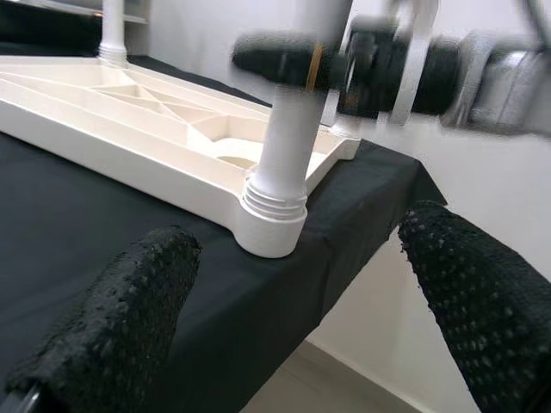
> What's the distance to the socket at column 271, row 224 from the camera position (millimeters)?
298 millimeters
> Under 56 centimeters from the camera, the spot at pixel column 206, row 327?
yes
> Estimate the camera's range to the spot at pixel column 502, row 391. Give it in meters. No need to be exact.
0.06 meters
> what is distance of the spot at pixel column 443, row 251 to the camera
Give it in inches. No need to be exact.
3 inches
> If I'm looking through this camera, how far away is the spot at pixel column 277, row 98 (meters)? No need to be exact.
0.27 meters
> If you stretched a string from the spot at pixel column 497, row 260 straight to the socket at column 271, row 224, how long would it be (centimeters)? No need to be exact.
23 centimeters
